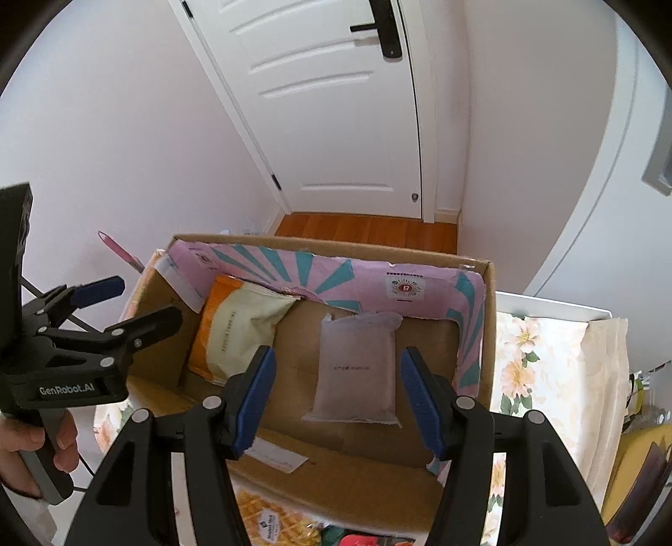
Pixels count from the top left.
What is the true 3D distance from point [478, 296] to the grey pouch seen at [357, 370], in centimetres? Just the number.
10.8
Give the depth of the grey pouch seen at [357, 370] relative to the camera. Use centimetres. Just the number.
19.8
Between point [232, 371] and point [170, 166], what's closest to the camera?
point [232, 371]
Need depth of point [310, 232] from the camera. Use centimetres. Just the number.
139.4
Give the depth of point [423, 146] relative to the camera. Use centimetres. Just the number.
87.8
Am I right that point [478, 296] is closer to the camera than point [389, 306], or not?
yes
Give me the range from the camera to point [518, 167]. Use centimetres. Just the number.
25.8
